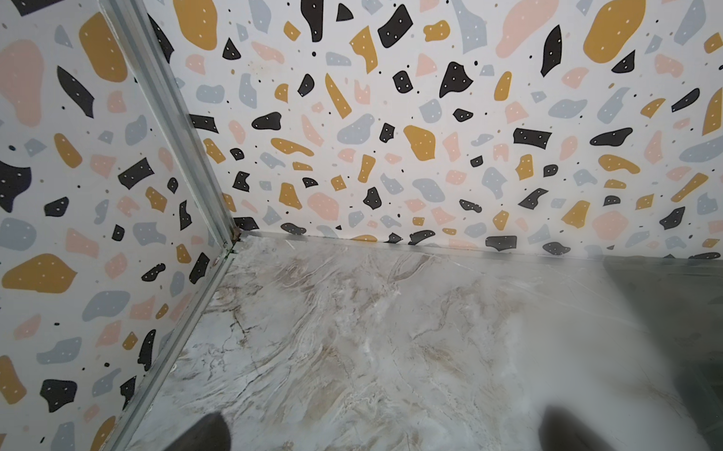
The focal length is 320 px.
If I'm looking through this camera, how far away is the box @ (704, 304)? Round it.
45 centimetres
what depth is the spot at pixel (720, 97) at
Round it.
38 centimetres
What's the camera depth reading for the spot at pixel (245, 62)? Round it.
45 centimetres
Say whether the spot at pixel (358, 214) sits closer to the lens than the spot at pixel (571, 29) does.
No
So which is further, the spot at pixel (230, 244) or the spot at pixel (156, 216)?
The spot at pixel (230, 244)
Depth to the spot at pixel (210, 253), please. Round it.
63 centimetres
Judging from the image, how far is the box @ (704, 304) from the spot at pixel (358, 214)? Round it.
58 centimetres
